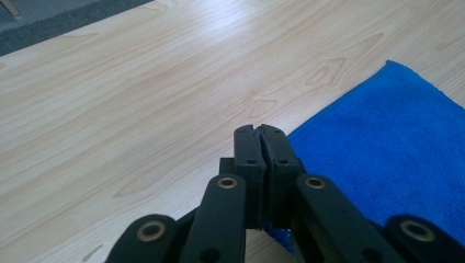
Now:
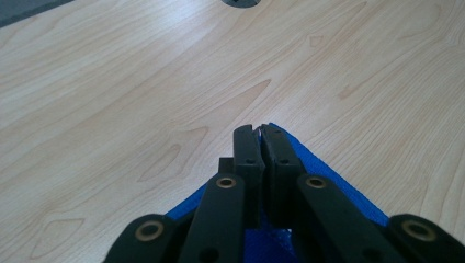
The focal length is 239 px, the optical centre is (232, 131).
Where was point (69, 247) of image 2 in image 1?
[271, 114]
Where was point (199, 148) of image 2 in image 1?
[341, 70]
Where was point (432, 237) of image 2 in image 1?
on the gripper
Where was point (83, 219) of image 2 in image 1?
[276, 101]
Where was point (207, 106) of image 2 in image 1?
[341, 45]
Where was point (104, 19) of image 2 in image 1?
out of view
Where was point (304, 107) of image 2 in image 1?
[410, 53]
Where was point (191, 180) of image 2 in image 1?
[339, 87]
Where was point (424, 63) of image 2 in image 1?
out of view
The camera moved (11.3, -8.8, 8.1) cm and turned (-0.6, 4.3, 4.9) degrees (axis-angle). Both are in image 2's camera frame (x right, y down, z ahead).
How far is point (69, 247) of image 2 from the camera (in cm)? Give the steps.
Same point in image 1: (271, 114)
Lens distortion: small
Corrected for the turn = (271, 114) rotated by (0.6, -4.3, -4.9) degrees = (251, 109)
Parallax in x = 251 - 69 = 182 px
Pixels from centre = 251 - 232 = 19 px
Depth = (focal length · move right - pixels from centre · move ahead) / parallax = (239 · 11.3 - 19 · 8.1) / 182 = (2700.7 - 153.9) / 182 = 2546.8 / 182 = 14.0 cm
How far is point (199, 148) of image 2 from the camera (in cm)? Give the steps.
Same point in image 1: (341, 70)
Lens distortion: small
Corrected for the turn = (341, 70) rotated by (0.6, -4.3, -4.9) degrees = (315, 61)
Parallax in x = 315 - 199 = 116 px
Pixels from centre = 315 - 232 = 83 px
Depth = (focal length · move right - pixels from centre · move ahead) / parallax = (239 · 11.3 - 83 · 8.1) / 116 = (2700.7 - 672.3) / 116 = 2028.4 / 116 = 17.5 cm
